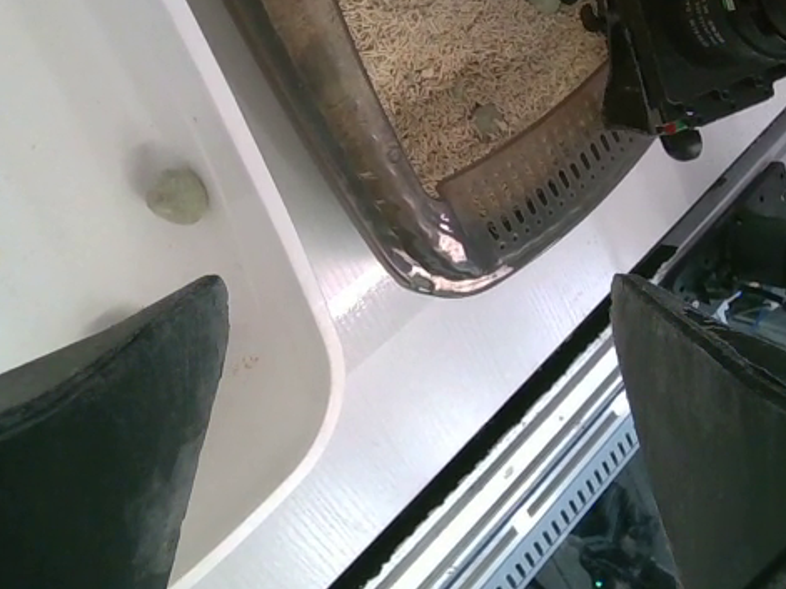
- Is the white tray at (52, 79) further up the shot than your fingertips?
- Yes.
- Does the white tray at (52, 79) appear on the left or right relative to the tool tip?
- Left.
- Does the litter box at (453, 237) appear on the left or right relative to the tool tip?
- Right.
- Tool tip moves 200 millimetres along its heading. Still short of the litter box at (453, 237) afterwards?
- No.
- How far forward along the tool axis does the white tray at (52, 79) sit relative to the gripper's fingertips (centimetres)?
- 15.3 centimetres.
